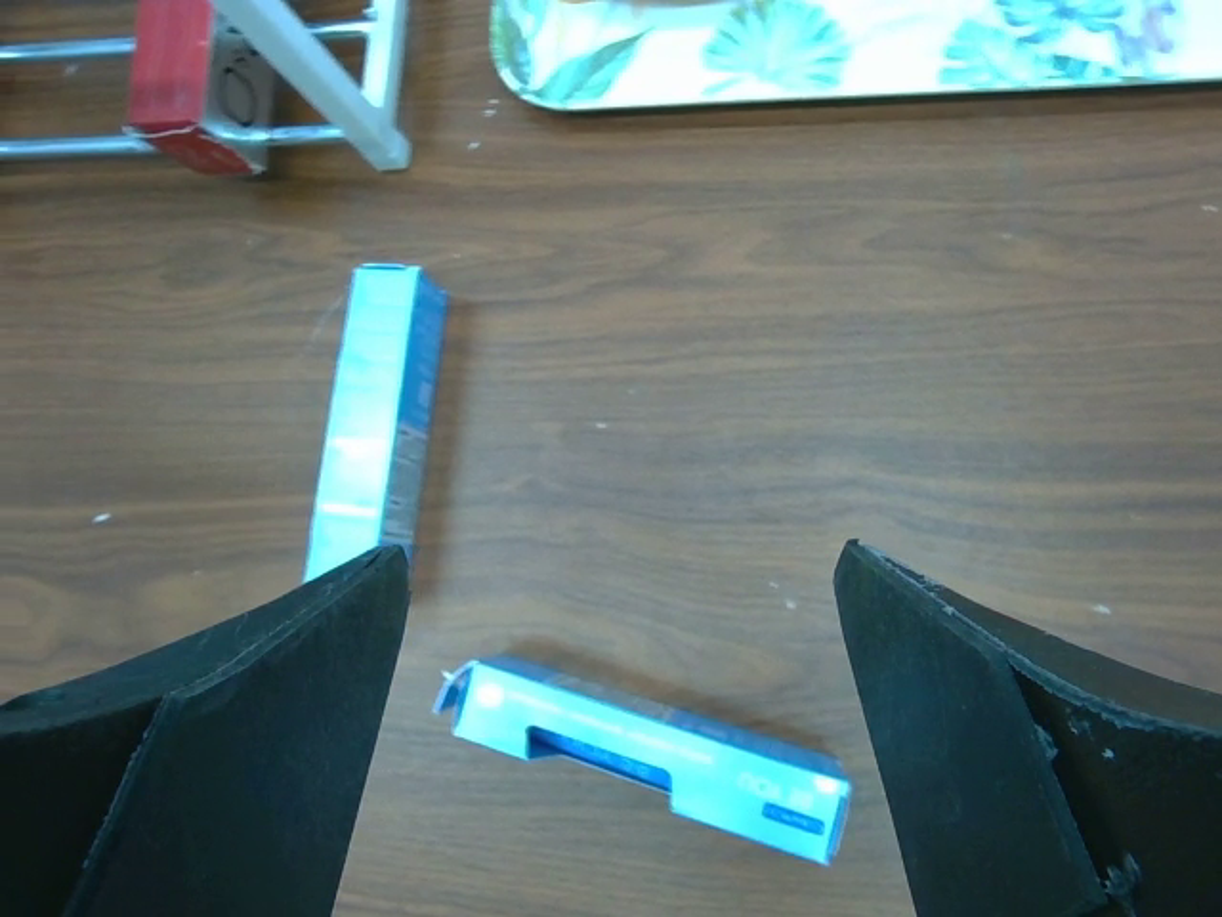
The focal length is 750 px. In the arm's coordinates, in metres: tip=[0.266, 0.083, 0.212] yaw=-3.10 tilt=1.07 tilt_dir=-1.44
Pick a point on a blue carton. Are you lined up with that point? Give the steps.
Blue carton: at (778, 793)
Where the gripper would land if it went straight down: (698, 589)
Gap right in the picture ≈ 0.033 m
Gap up in the picture ≈ -0.079 m
Picture right, in the arm's axes = (cos(yaw), sin(yaw)) = (cos(-3.10), sin(-3.10)) = (-0.999, -0.042)
Picture up, in the arm's axes = (-sin(yaw), cos(yaw)) = (0.042, -0.999)
Move = gap right * picture right + gap up * picture up = 0.033 * (-0.999, -0.042) + (-0.079) * (0.042, -0.999) = (-0.036, 0.078) m
New position = tip + move = (0.266, 0.083) + (-0.036, 0.078) = (0.230, 0.161) m
Length of the move = sqrt((-0.036)^2 + 0.078^2) = 0.086 m
Lined up (within 0.02 m)? 0.086 >= 0.02, so no
